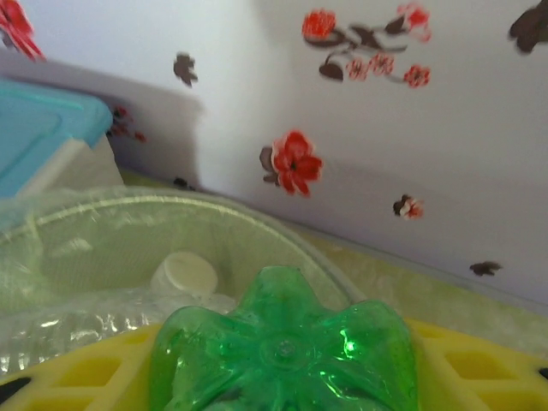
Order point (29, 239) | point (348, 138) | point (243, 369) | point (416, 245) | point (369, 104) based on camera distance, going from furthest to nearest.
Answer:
point (416, 245), point (348, 138), point (369, 104), point (29, 239), point (243, 369)

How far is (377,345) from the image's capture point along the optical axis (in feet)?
0.237

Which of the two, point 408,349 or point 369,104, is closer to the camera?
point 408,349

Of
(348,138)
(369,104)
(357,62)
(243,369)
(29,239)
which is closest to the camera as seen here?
(243,369)

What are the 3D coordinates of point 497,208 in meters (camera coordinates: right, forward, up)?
(0.246, 0.368, -0.003)

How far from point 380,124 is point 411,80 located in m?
0.057

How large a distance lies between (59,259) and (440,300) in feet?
1.451

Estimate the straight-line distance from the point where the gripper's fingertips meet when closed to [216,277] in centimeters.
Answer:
12.7

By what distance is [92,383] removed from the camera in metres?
0.071

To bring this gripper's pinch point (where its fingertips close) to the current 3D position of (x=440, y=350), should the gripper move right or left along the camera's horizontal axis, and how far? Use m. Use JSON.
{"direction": "right", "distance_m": 0.033}

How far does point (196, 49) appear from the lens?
1.180 ft

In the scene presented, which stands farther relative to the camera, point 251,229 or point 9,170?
point 9,170

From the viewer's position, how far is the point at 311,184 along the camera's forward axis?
457mm

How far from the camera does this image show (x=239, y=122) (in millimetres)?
420

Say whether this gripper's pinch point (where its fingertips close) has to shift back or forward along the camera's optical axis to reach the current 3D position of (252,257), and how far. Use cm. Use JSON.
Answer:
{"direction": "forward", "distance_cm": 10.8}

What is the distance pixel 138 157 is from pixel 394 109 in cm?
43.0

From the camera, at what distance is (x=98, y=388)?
0.198 ft

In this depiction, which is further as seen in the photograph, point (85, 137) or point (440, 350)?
point (85, 137)

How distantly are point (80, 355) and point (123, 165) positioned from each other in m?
0.599

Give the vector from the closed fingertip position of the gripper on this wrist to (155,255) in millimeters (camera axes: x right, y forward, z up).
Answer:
(-81, 125, 4)

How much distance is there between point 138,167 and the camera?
0.598 m

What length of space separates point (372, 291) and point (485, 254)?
0.152m

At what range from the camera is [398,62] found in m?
0.290

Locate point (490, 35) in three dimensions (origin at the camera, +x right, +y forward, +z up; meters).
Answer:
(0.162, 0.250, 0.129)

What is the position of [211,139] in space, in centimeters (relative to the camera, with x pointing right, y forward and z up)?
(-9.0, 46.5, 9.2)

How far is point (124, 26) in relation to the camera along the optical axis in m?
0.373

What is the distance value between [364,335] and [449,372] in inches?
0.68
